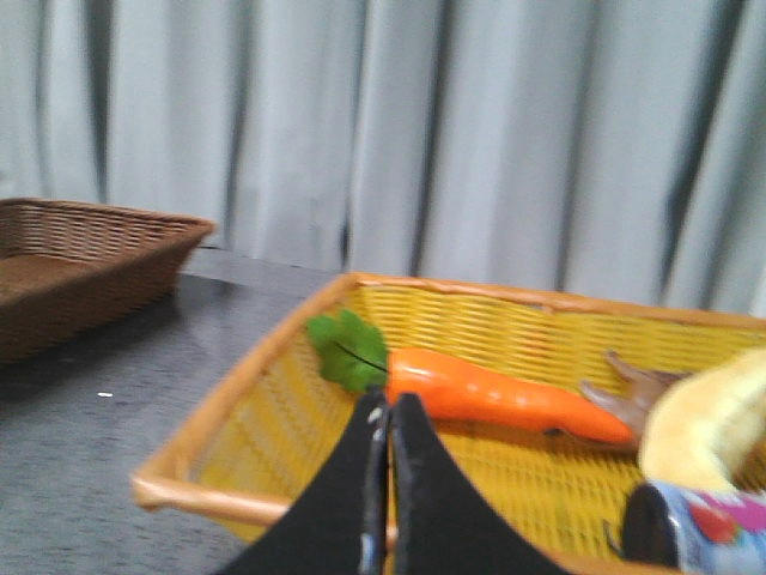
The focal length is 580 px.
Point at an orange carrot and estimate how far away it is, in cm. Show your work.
Pixel: (456, 389)
Edges: (388, 372), (632, 437)
Span in pixels = sqrt((632 - 388)^2 + (437 - 372)^2) = 253 px
Real span ≈ 14.3 cm
Depth = focal length * real span / span in pixels = 580 * 14.3 / 253 = 32.8 cm
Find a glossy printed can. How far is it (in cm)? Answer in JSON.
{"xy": [687, 530], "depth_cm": 21.1}
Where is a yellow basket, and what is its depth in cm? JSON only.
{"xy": [235, 466], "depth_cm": 23.8}
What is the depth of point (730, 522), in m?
0.21
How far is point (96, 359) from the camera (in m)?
0.41
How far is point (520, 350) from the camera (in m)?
0.42
